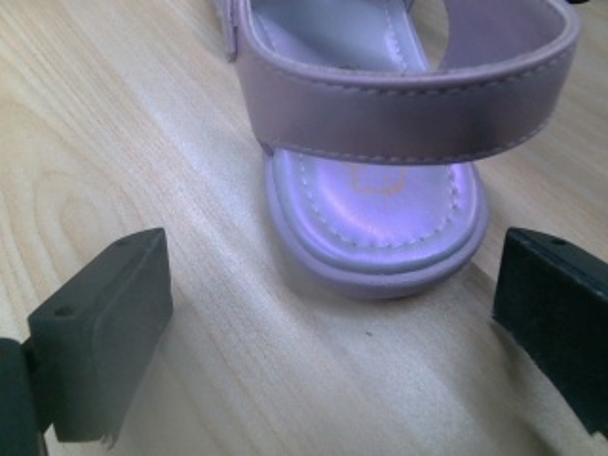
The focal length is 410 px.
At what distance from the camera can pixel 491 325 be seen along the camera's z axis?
10.1 cm

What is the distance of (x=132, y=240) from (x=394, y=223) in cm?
5.9

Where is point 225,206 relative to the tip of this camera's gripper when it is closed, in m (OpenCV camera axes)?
(-0.029, -0.013, 0.005)

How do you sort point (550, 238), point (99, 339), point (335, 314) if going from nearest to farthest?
point (99, 339), point (550, 238), point (335, 314)

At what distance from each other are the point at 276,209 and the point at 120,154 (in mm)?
57

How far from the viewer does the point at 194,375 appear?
9.5 centimetres

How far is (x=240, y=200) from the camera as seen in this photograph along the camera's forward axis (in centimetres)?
11.8

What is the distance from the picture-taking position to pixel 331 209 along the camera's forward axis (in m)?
0.101

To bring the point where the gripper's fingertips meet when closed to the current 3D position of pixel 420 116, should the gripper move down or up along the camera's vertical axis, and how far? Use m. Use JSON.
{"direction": "up", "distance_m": 0.023}

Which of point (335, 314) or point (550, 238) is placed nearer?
point (550, 238)

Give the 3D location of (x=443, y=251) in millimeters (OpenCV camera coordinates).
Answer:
(32, 5, 95)

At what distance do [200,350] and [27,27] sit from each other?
14.6cm

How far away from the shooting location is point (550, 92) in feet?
0.210

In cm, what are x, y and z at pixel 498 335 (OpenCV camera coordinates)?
(4.7, 2.6, 10.0)

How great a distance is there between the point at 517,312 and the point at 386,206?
0.120ft

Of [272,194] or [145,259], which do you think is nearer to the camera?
[145,259]

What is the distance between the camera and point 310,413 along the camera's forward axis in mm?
91

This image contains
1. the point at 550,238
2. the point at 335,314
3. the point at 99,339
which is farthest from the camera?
the point at 335,314

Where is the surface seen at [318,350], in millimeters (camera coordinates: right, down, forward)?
(3, 29, 98)

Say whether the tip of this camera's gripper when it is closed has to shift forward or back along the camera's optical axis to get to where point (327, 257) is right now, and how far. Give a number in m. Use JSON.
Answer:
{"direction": "back", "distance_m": 0.019}

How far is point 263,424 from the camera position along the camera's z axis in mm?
90

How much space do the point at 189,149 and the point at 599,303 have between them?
0.358 ft

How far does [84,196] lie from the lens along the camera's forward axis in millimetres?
119

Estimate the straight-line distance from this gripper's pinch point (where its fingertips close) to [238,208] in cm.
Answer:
2.8

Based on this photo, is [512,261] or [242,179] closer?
[512,261]

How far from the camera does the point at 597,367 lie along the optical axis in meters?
0.065

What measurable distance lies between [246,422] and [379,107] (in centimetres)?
7.2
